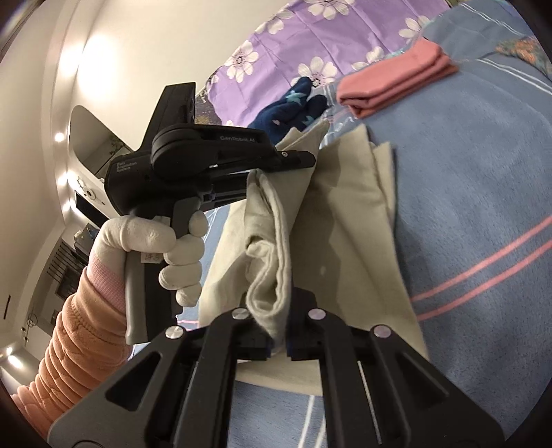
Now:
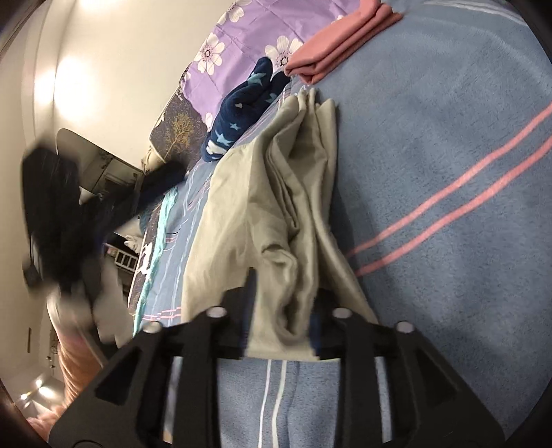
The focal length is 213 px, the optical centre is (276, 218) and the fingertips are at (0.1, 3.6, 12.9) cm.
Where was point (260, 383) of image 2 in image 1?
[298, 417]
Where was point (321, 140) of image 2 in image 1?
[380, 183]
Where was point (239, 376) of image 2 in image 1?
[271, 408]
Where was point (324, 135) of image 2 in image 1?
[383, 179]
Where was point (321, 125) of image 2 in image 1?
[379, 167]
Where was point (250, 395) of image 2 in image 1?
[285, 428]
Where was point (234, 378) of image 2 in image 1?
[263, 410]
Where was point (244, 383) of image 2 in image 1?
[277, 416]
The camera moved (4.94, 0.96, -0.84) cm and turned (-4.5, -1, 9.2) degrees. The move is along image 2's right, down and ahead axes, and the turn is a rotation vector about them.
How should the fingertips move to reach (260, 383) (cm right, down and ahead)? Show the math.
Same point in image 1: (298, 417)
Lens distortion: too large to triangulate
Estimated depth ~ 11.3 cm
Right of the camera ~ -1.1 cm
Down from the camera ~ 11.4 cm
From the fingertips = (right, down, depth) - fingertips = (-1.1, 11.4, 11.3) - (0.1, 3.6, 12.9) = (-1.2, 7.8, -1.6) cm
If I closed now, would that point be between the fingertips? no
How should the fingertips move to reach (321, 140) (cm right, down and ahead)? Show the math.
Same point in image 1: (380, 183)
Lens distortion: too large to triangulate
Estimated depth ~ 17.5 cm
Right of the camera ~ 4.0 cm
Down from the camera ~ -6.9 cm
From the fingertips = (right, down, depth) - fingertips = (4.0, -6.9, 17.5) - (0.1, 3.6, 12.9) = (3.9, -10.5, 4.6) cm
If I closed now, would that point be between the fingertips? no
